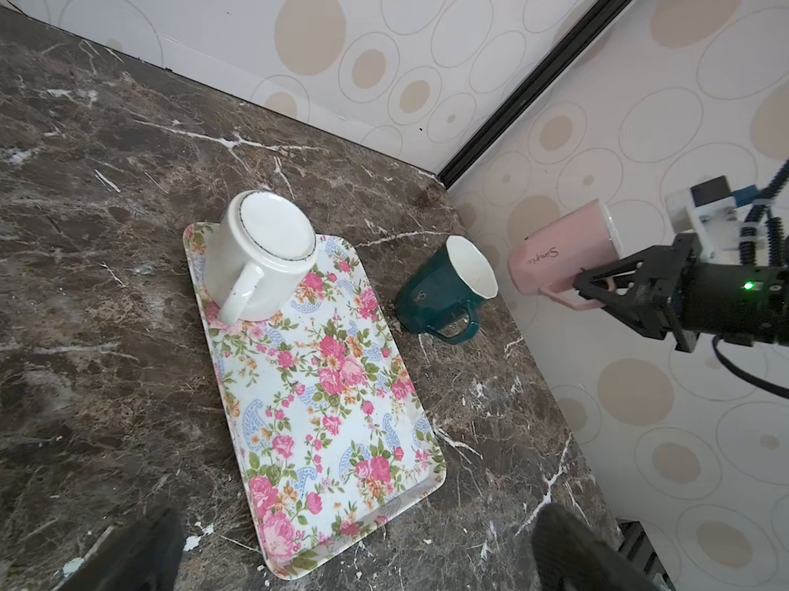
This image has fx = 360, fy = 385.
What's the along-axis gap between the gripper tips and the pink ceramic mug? 312 millimeters
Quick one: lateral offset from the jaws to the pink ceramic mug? 228 millimeters right
